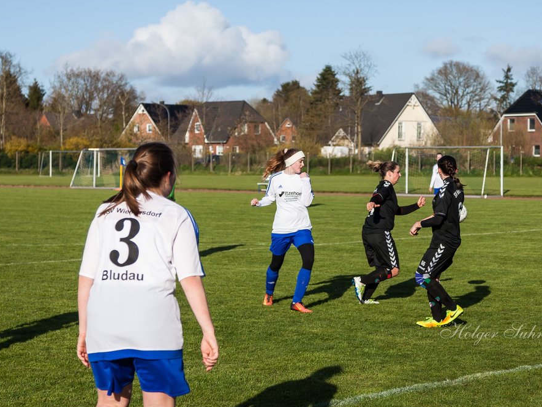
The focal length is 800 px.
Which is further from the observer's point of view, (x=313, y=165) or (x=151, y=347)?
(x=313, y=165)

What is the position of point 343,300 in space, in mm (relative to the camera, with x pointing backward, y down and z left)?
(-10543, 1269, -951)

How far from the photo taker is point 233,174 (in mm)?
68243

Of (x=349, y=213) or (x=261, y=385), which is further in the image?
(x=349, y=213)

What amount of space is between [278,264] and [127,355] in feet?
20.5

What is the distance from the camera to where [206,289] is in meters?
11.3

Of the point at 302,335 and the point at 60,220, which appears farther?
the point at 60,220

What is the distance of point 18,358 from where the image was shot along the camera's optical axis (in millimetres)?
7486

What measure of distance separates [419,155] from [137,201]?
4407 cm

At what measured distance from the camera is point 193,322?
9.06 m

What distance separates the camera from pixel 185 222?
12.3 feet

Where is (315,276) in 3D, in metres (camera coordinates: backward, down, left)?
(-12.61, 1.14, -0.69)

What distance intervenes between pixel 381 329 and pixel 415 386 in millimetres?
2275

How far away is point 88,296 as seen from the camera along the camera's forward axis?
3883mm

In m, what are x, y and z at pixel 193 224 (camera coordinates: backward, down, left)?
(-3.81, 0.10, 0.37)

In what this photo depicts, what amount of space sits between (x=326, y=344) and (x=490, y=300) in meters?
3.29

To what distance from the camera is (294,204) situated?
32.1ft

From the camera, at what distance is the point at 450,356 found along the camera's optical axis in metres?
7.39

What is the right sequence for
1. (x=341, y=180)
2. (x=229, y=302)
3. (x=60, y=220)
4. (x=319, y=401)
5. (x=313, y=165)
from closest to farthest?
(x=319, y=401), (x=229, y=302), (x=60, y=220), (x=341, y=180), (x=313, y=165)

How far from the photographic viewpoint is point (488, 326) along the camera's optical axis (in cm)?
872

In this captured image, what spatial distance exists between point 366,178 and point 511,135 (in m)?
24.6

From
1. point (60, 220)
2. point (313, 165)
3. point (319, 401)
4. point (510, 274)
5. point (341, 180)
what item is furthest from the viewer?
point (313, 165)

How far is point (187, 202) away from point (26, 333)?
74.2 feet
